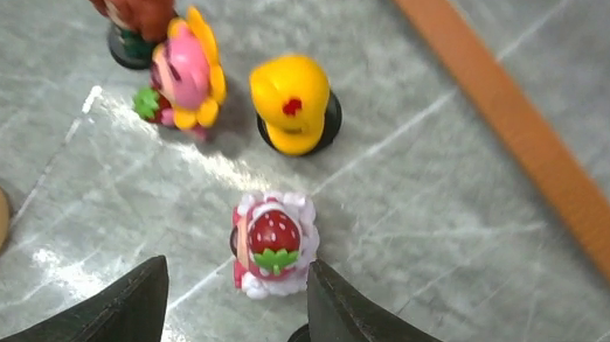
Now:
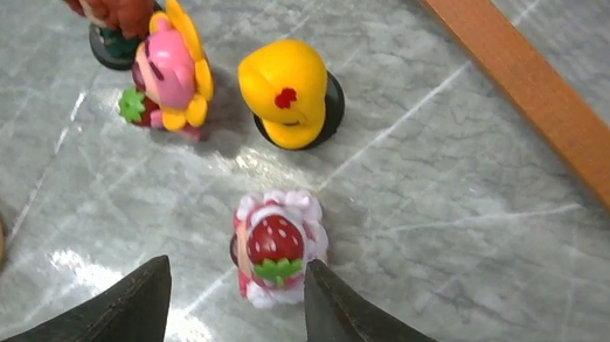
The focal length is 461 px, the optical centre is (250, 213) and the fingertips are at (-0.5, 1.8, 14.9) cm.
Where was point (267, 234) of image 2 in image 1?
[268, 227]
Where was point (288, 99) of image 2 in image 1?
[294, 108]
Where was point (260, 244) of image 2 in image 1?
[261, 235]
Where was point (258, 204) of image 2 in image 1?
[259, 202]
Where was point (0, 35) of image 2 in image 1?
[21, 27]
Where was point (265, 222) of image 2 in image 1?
[267, 215]
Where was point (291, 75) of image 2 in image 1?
[299, 87]
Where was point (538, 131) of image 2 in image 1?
[513, 155]
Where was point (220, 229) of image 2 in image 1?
[218, 224]
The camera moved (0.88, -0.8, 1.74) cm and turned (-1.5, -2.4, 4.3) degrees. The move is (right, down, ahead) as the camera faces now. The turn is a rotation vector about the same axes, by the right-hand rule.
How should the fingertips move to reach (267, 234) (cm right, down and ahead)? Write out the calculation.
Same point in image 1: (268, 227)
Lens distortion: small
Without the rotation = (268, 227) rotated by (1.5, 2.4, -4.3) degrees = (288, 213)
Parallax in x = 288 - 267 = 21 px
Pixels from centre = 288 - 250 = 38 px
Depth = (focal length × move right - pixels from centre × move ahead) / parallax = (461 × 0.88 - 38 × 1.74) / 21 = (405.68 - 66.12) / 21 = 339.56 / 21 = 16.2 cm
Right of the camera = (x - centre x) × depth / focal length = (267 - 250) × 16.2 / 461 = 0.6 cm
Down from the camera = (y - centre y) × depth / focal length = (234 - 213) × 16.2 / 461 = 0.7 cm
From the fingertips = (right, down, depth) - fingertips = (0.6, 0.7, 16.2) - (-0.5, 1.8, 14.9) = (1.1, -1.1, 1.3) cm
Between the fingers? no
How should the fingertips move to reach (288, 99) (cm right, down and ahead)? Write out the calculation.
Same point in image 1: (294, 108)
Lens distortion: small
Without the rotation = (294, 108) rotated by (1.5, 2.4, -4.3) degrees = (305, 91)
Parallax in x = 305 - 288 = 17 px
Pixels from centre = 305 - 250 = 55 px
Depth = (focal length × move right - pixels from centre × move ahead) / parallax = (461 × 0.88 - 55 × 1.74) / 17 = (405.68 - 95.7) / 17 = 309.98 / 17 = 18.2 cm
Right of the camera = (x - centre x) × depth / focal length = (288 - 250) × 18.2 / 461 = 1.5 cm
Down from the camera = (y - centre y) × depth / focal length = (99 - 213) × 18.2 / 461 = -4.5 cm
From the fingertips = (right, down, depth) - fingertips = (1.5, -4.5, 18.2) - (-0.5, 1.8, 14.9) = (2.0, -6.3, 3.3) cm
Between the fingers? no
